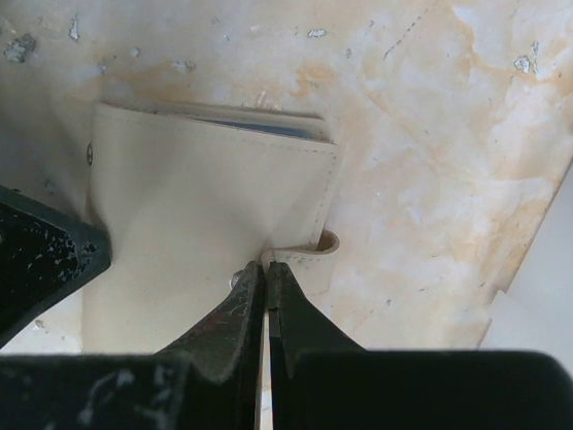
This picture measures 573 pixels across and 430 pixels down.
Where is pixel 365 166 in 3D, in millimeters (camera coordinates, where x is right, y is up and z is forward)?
(29, 18, 167)

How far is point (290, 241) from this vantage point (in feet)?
0.507

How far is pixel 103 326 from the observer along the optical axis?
0.502ft

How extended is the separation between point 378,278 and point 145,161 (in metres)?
0.111

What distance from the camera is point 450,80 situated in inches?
6.44

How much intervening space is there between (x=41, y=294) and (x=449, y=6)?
156 millimetres

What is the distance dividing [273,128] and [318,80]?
0.072 ft

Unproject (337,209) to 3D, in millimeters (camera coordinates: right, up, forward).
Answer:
(20, 2, 172)

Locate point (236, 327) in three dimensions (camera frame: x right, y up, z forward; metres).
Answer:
(-0.010, -0.022, 0.090)

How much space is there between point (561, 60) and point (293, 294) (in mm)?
148

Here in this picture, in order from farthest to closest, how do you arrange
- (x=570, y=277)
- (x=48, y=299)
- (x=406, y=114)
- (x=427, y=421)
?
1. (x=570, y=277)
2. (x=406, y=114)
3. (x=48, y=299)
4. (x=427, y=421)

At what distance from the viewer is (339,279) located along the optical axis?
7.33 inches

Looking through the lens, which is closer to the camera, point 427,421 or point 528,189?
point 427,421

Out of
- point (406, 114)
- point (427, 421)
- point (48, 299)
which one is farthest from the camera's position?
point (406, 114)

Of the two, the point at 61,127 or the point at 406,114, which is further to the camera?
the point at 406,114

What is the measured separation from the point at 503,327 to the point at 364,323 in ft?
0.236

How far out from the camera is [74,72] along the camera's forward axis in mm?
125

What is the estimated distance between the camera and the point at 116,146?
13.0cm

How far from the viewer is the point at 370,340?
20.7cm

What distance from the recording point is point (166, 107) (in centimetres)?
13.7

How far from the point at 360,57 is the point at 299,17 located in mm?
25

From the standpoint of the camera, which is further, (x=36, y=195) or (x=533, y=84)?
(x=533, y=84)

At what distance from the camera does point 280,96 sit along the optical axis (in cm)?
14.7
